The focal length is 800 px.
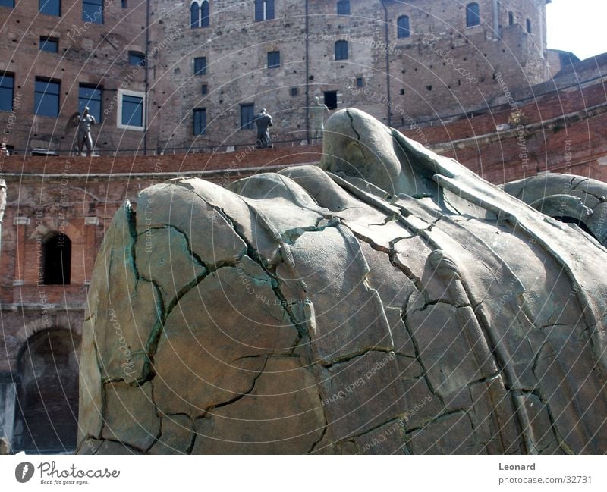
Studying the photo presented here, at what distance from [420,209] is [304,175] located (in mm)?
744

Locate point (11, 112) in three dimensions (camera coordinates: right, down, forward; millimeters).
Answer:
(-11208, -5131, 30781)

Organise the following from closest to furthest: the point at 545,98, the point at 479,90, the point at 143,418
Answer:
the point at 143,418 → the point at 545,98 → the point at 479,90

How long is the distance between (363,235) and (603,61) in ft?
90.1

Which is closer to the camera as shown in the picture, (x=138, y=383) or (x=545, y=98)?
(x=138, y=383)

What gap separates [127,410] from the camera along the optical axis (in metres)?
3.75

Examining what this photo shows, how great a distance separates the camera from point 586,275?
15.2 feet

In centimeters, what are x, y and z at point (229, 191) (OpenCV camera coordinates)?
(-38, -28, 413)

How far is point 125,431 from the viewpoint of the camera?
3.72 m

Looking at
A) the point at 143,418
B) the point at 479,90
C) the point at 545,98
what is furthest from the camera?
the point at 479,90

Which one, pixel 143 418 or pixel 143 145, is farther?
pixel 143 145

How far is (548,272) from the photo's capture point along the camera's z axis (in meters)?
4.57

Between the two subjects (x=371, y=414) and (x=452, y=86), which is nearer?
(x=371, y=414)

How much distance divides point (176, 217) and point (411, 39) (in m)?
32.1

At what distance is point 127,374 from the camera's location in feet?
12.3

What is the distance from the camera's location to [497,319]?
423cm

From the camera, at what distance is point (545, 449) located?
4.11 metres

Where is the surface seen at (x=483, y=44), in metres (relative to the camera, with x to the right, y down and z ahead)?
(7.34, -8.23, 32.66)

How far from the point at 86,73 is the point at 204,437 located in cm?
3130

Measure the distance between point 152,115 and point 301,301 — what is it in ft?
101

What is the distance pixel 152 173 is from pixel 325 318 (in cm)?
2065

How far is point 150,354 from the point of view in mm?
3723

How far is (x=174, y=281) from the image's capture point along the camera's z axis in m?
3.71
